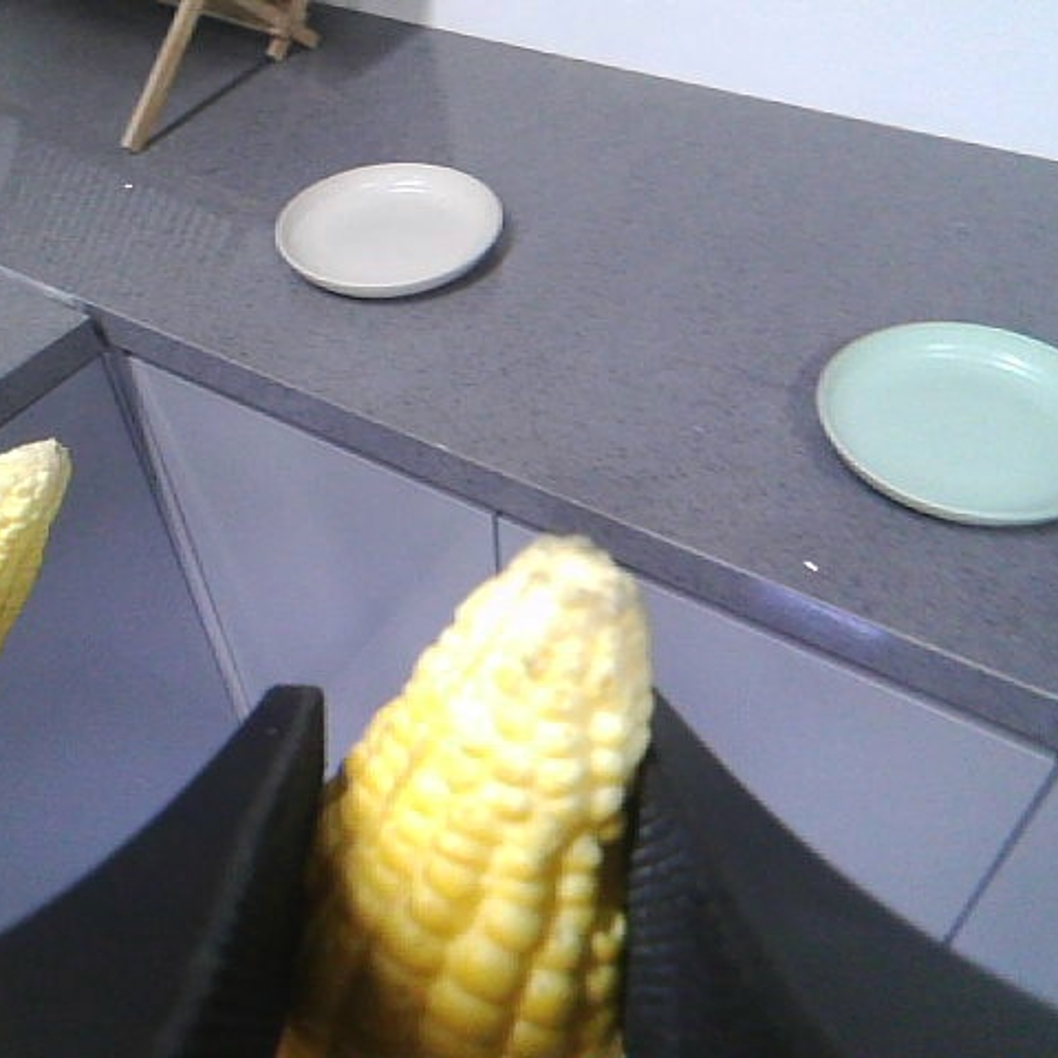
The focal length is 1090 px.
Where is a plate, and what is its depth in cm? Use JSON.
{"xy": [395, 230], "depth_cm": 96.2}
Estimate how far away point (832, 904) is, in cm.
7.8
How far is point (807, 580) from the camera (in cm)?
66.8
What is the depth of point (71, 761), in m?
1.17
